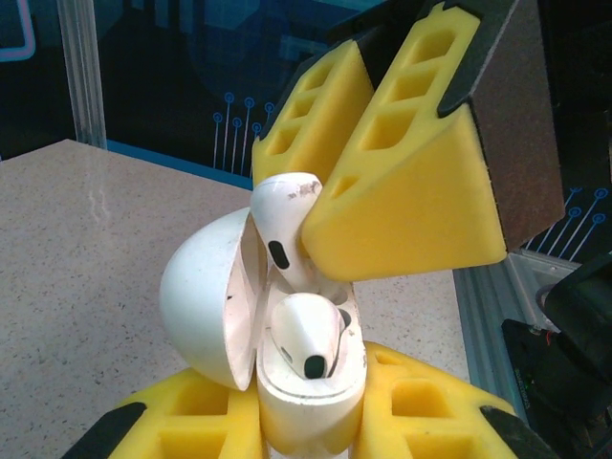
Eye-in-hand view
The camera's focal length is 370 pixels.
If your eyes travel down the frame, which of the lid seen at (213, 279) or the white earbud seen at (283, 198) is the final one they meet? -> the lid
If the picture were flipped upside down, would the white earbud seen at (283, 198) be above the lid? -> no
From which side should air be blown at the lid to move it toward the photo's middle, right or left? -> left
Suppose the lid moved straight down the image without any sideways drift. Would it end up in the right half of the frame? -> no
